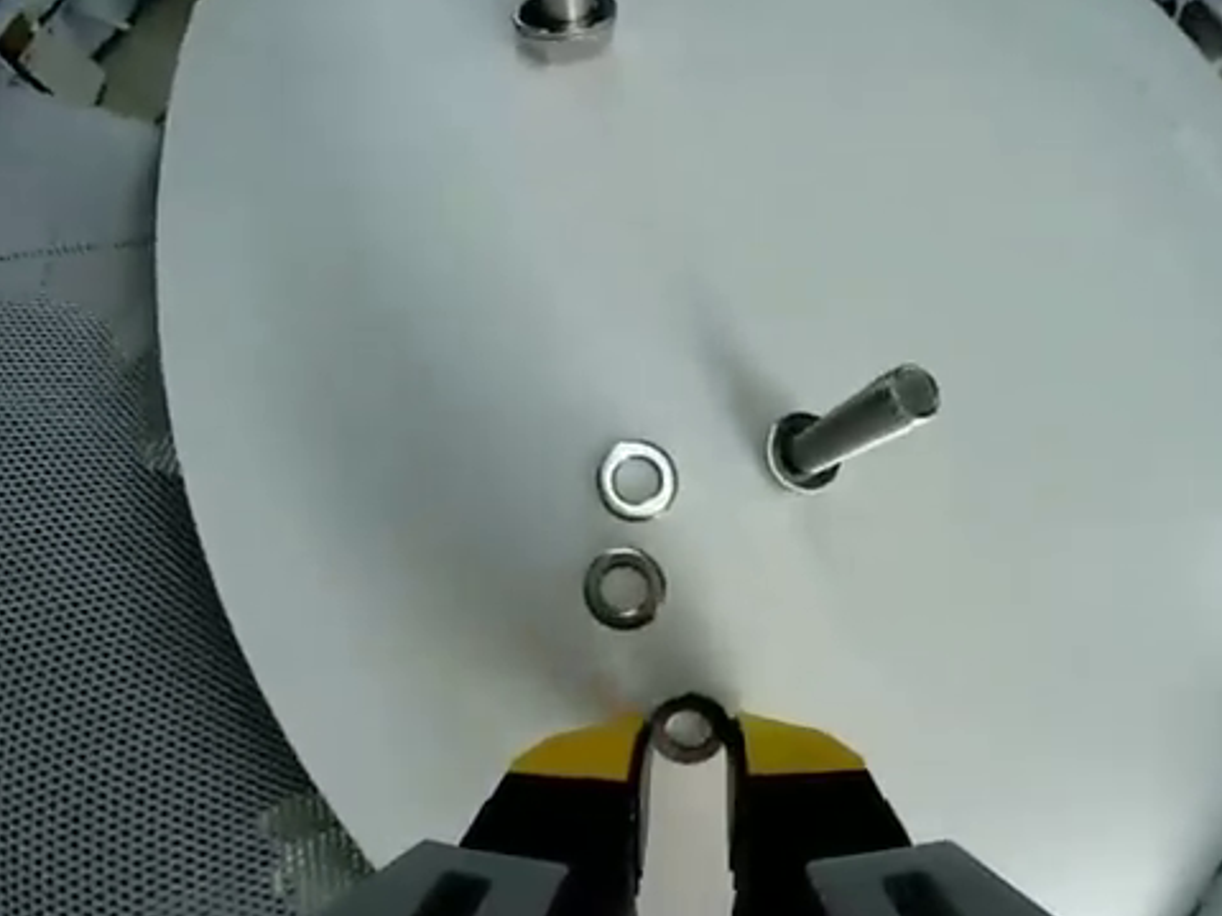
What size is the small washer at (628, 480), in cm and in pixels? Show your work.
True size ≈ 1.9 cm
Endpoints: (598, 480), (677, 480)
Size in the image = 677 − 598 = 79 px
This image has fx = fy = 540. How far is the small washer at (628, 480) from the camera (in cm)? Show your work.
Depth = focal length × true size ÷ size in the image = 540 × 1.9 ÷ 79 = 13.0 cm
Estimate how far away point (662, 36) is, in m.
0.155
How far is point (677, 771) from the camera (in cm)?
12.4
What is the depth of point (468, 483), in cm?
12.9
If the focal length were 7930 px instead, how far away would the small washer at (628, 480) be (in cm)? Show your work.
Depth = focal length × true size ÷ size in the image = 7930 × 1.9 ÷ 79 = 190.7 cm
